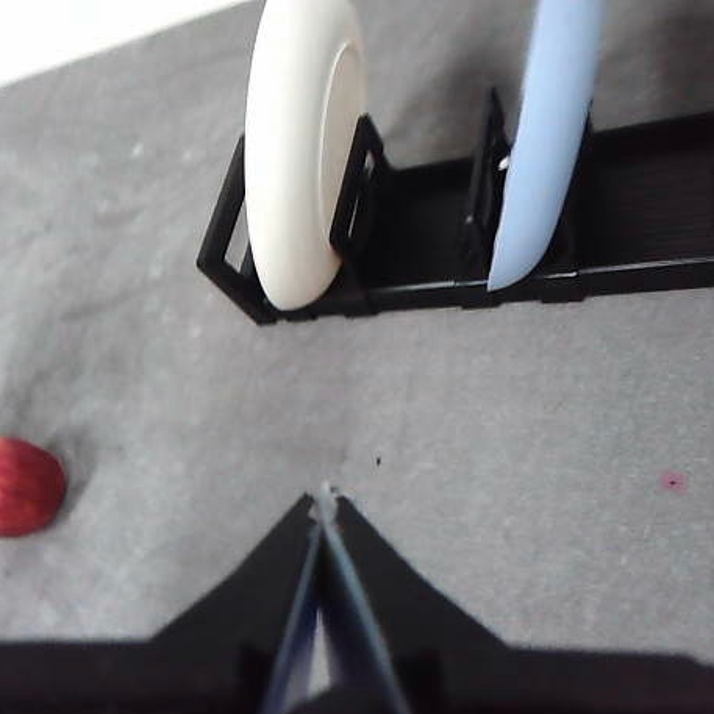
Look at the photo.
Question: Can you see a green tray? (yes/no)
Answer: No.

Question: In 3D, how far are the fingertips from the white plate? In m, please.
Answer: 0.267 m.

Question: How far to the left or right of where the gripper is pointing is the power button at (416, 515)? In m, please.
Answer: Not in the image.

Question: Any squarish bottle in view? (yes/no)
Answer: No.

